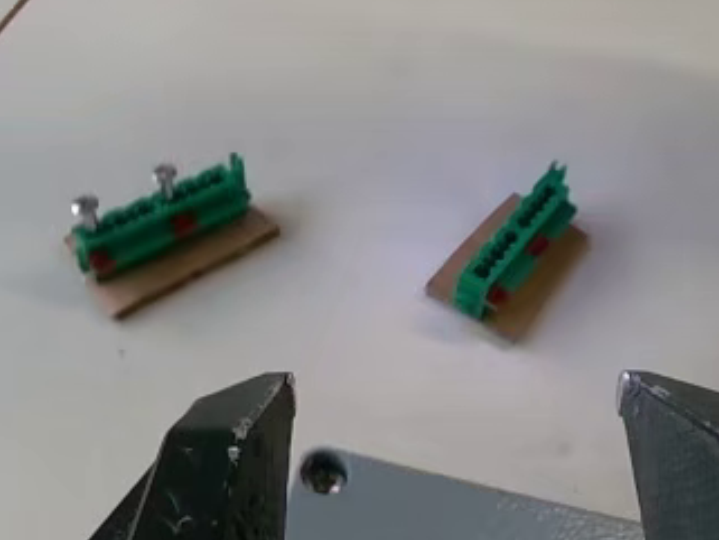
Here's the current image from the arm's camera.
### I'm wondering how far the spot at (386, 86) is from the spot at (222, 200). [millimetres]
77 millimetres

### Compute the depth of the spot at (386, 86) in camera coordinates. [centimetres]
28.4 centimetres

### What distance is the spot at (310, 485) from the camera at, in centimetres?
13.6 centimetres

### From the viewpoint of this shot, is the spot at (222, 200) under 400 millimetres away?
yes

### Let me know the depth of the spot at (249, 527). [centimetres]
7.3 centimetres

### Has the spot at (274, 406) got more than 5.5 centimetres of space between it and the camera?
yes

